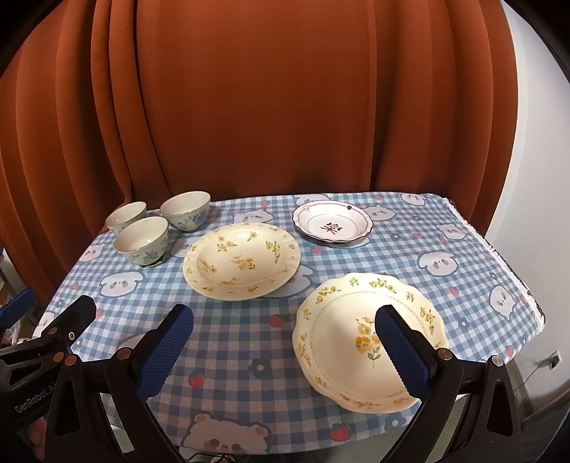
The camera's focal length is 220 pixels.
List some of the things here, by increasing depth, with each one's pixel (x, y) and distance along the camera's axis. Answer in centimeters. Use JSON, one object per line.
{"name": "blue checkered tablecloth", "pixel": [238, 384], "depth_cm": 22.6}
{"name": "cream floral plate", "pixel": [338, 348], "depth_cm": 25.7}
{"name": "cream floral plate", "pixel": [245, 261], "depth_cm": 40.2}
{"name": "floral ceramic bowl", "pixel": [143, 243], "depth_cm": 41.1}
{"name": "floral ceramic bowl", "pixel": [126, 215], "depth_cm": 49.1}
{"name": "scalloped floral plate", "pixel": [328, 221], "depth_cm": 50.9}
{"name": "floral ceramic bowl", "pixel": [197, 206], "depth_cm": 52.1}

